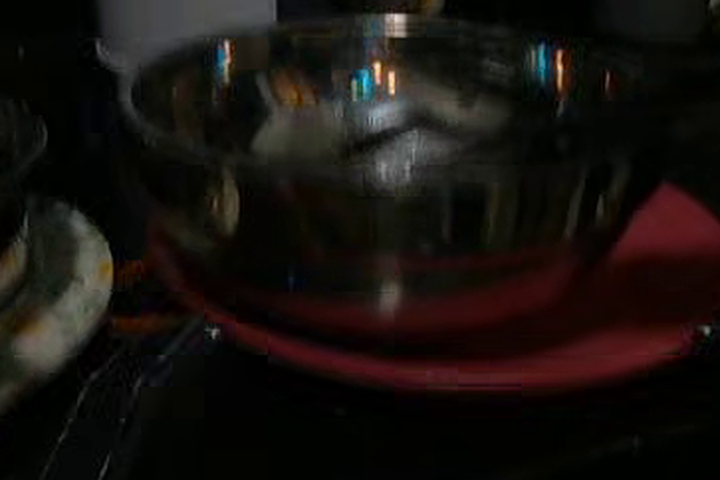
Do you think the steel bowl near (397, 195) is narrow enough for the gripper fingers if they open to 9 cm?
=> No
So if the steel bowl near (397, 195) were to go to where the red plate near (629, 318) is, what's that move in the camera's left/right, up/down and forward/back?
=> 7.4 cm right, then 3.5 cm down, then 7.0 cm forward
